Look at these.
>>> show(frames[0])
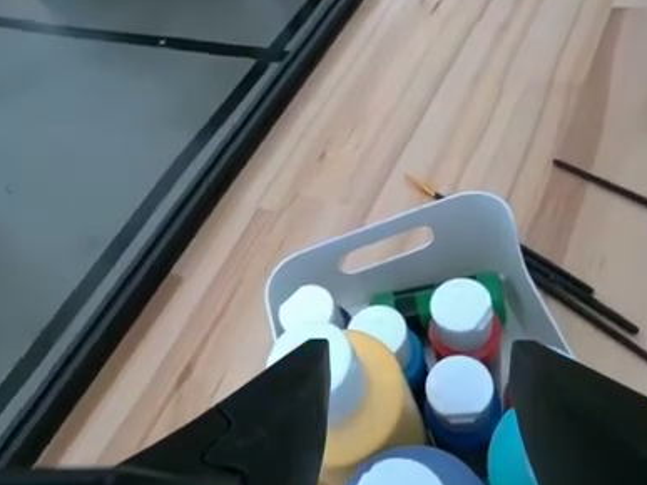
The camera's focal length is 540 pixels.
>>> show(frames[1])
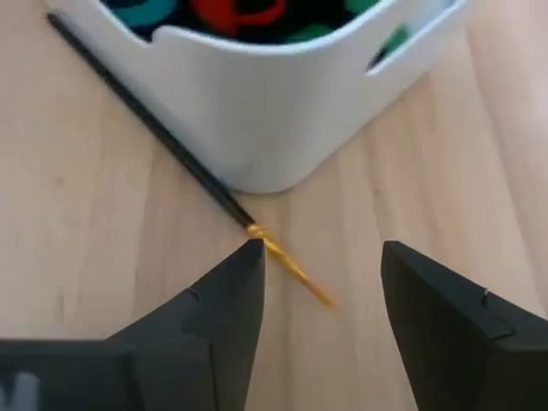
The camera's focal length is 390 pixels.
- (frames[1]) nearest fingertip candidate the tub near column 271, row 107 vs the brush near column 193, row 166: tub
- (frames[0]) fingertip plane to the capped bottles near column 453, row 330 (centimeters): 11
